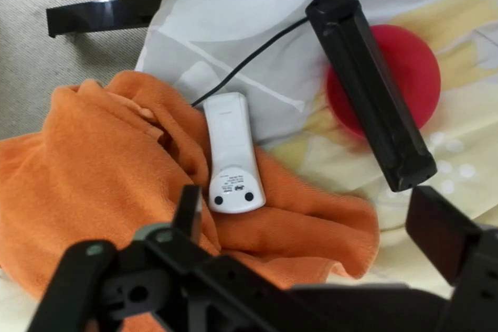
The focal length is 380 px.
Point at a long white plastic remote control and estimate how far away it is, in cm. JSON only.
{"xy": [235, 186], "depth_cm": 40.4}
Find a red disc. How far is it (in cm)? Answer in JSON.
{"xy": [406, 50], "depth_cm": 38.9}
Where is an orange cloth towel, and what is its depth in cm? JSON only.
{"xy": [88, 178], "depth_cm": 38.4}
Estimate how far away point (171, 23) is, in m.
0.437
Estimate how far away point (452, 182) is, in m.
0.425
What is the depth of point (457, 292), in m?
0.085
